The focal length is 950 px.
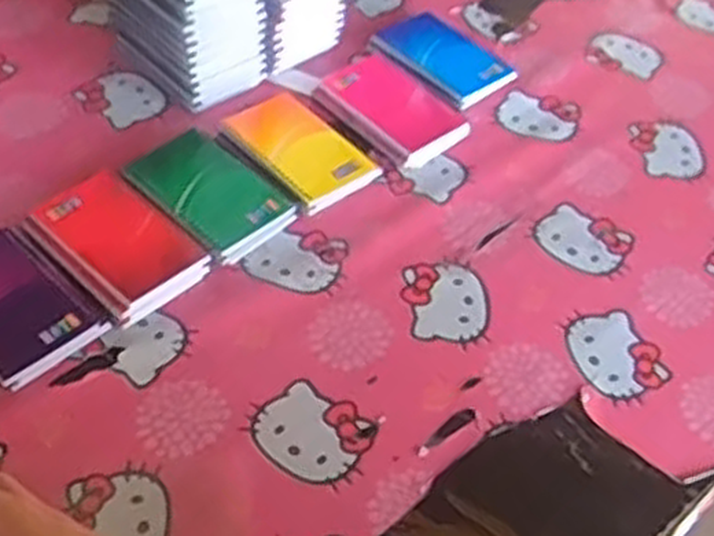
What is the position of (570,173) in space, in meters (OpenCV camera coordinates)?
(0.208, -0.092, 0.931)

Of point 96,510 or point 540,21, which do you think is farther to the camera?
point 540,21

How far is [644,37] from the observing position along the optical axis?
3.683 ft

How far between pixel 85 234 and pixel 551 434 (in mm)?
396

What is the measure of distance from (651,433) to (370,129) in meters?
0.377

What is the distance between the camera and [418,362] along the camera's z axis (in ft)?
2.435

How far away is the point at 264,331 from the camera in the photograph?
0.747 meters

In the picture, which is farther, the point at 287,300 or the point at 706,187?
the point at 706,187

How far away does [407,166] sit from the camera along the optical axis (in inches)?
35.18

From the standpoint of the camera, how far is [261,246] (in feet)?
2.633

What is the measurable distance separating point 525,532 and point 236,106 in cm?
49.7

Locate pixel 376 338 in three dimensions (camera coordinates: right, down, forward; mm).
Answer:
(16, 56, 752)

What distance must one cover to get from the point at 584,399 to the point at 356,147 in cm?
30.9

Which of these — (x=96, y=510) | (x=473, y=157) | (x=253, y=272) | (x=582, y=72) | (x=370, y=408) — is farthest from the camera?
(x=582, y=72)

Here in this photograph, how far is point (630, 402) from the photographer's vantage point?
2.460 feet

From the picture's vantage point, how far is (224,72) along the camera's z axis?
0.903 m

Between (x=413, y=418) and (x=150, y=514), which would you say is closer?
(x=150, y=514)

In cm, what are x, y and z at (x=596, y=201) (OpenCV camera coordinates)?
(22.7, -6.3, 90.4)

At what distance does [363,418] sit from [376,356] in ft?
0.191

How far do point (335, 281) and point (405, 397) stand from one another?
12.3 cm

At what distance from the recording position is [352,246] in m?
0.811

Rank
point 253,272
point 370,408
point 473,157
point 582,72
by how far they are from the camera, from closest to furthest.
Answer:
point 370,408 < point 253,272 < point 473,157 < point 582,72

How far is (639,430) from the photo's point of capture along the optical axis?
73.1 cm
